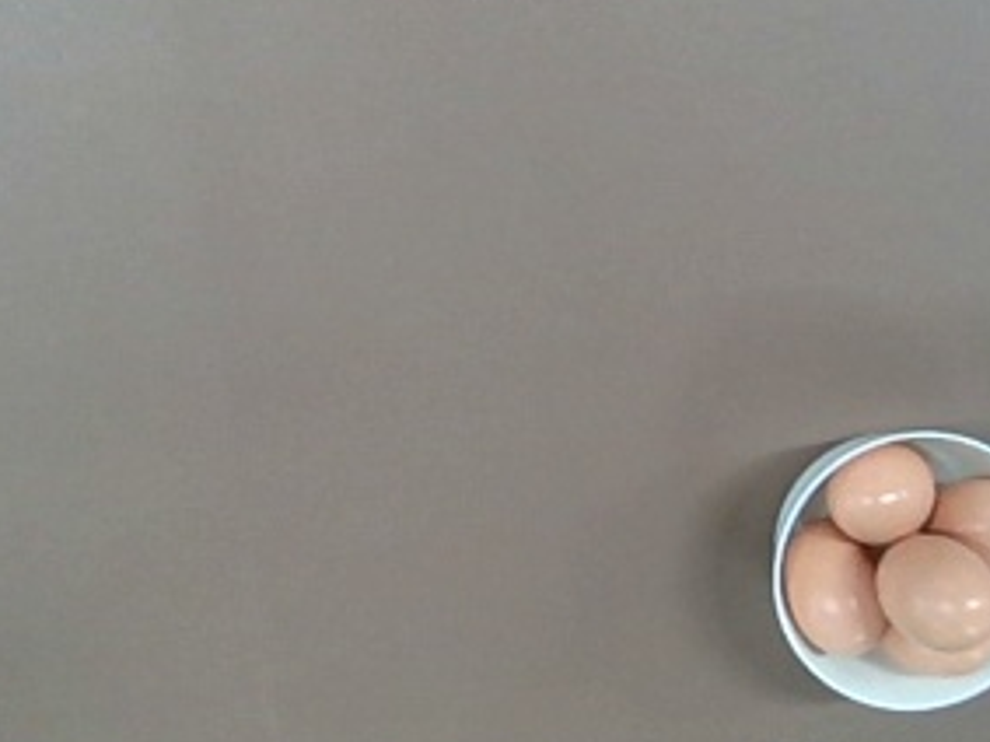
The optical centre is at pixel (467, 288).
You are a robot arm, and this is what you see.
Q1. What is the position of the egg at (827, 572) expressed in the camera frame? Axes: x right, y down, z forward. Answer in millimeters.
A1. (148, 117, 557)

